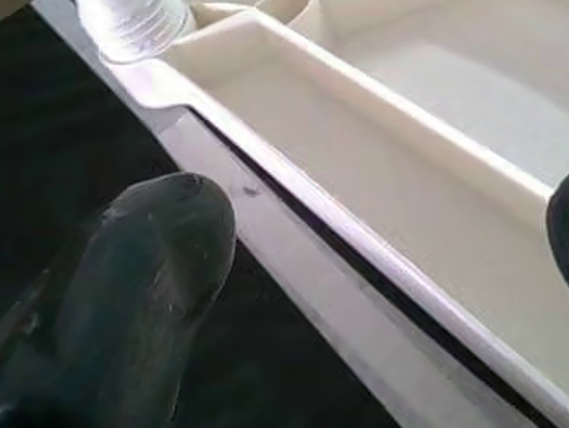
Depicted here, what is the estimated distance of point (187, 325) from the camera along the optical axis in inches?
3.40

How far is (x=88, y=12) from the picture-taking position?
33.4 centimetres

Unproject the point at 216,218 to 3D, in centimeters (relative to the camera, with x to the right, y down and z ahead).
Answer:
(-0.9, 0.0, 9.6)

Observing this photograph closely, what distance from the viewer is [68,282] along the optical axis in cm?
6.8

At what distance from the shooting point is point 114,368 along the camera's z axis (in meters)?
0.07

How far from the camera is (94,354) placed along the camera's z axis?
64mm

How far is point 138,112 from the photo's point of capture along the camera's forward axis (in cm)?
35.0

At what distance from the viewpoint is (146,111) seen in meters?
0.35

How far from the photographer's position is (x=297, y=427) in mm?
220

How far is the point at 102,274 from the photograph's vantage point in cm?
7.0
